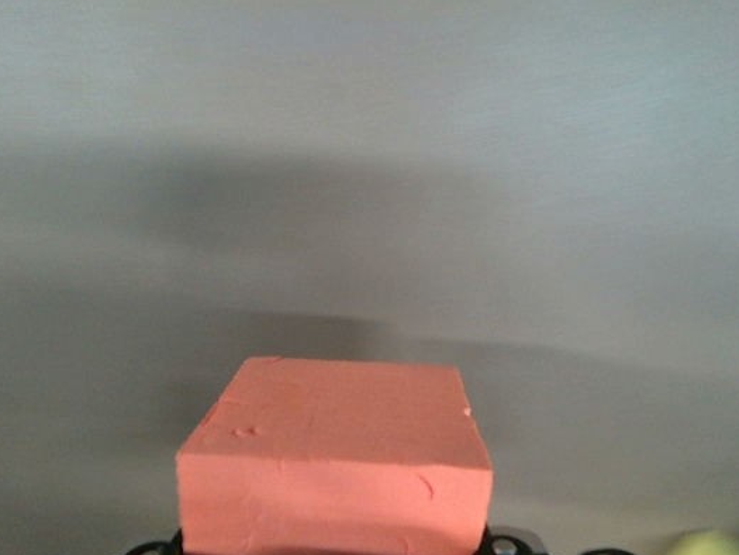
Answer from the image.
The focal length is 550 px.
The spot at pixel (586, 358) is at a depth of 8.6in.
The spot at pixel (394, 465) sits 4.2in from the camera.
The spot at pixel (432, 290) lies at a distance from the spot at pixel (6, 127) of about 7.2in.
The depth at the spot at pixel (363, 179) is 8.3in.
The segment joining the spot at pixel (594, 175) and the spot at pixel (394, 465) has a length of 5.6in.
The picture puts the spot at pixel (714, 471) at a depth of 8.8in.
In camera coordinates, the spot at pixel (432, 290) has a depth of 8.5in.
